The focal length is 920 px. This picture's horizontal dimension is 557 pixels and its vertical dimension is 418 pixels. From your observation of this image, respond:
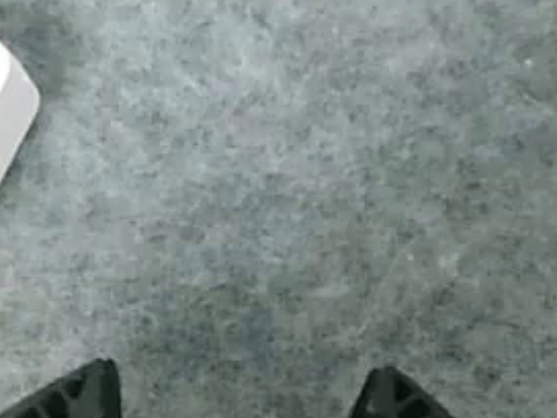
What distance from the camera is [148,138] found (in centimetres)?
14.5

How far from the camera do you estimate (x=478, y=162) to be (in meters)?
0.146

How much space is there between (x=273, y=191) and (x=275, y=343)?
0.077 feet

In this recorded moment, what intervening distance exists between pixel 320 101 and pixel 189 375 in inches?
1.87

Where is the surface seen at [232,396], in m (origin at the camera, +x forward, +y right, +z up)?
(0.138, -0.007, -0.028)

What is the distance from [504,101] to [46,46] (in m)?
0.073

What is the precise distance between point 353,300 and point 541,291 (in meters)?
0.028

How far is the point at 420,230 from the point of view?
144 mm

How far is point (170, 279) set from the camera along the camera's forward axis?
14.1 cm

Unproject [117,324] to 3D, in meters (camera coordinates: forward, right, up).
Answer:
(0.139, -0.025, -0.018)

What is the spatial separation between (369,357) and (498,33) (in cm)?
5.5

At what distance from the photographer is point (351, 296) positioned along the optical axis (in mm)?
142

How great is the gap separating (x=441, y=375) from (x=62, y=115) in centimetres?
7.1

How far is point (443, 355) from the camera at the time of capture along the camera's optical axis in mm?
140

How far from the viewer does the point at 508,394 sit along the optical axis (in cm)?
14.0

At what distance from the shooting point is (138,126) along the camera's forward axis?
14.5cm

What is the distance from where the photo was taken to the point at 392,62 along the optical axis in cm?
14.9

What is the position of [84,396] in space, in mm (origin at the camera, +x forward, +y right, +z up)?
(113, -24, -23)
